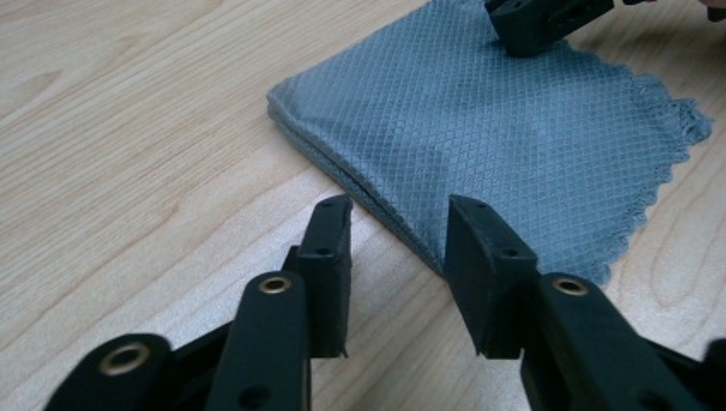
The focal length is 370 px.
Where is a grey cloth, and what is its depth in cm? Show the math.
Pixel: (430, 119)
Edge pixels: (361, 43), (630, 232)
Apparent span = sqrt((630 - 361)^2 + (232 - 43)^2) = 329 px
True span ≈ 12.5 cm
Distance from the camera = focal length * true span / apparent span = 370 * 12.5 / 329 = 14.1 cm
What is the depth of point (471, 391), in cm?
9.6
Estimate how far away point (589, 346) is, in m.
0.053
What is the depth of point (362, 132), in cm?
12.2
